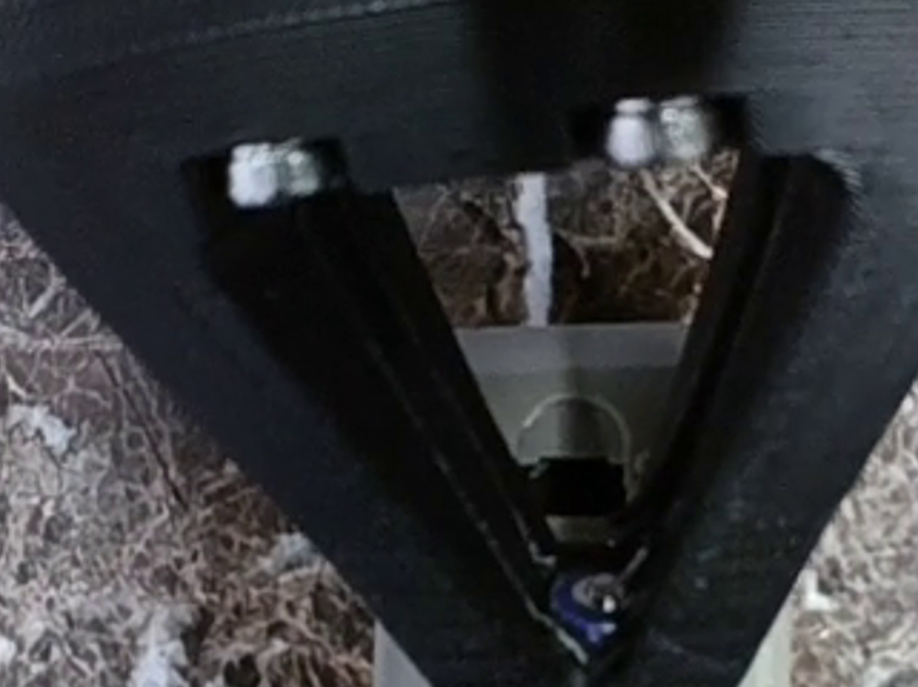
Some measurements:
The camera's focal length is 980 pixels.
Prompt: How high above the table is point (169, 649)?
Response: 0 mm

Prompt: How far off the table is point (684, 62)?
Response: 89 mm

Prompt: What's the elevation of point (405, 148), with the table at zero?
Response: 87 mm

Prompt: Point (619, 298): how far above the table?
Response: 0 mm

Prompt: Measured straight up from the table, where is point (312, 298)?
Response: 74 mm

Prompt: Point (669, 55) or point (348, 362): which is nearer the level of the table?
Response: point (348, 362)

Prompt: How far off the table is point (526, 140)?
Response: 87 mm

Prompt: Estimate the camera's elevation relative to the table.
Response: 127 mm

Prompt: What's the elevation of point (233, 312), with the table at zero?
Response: 79 mm

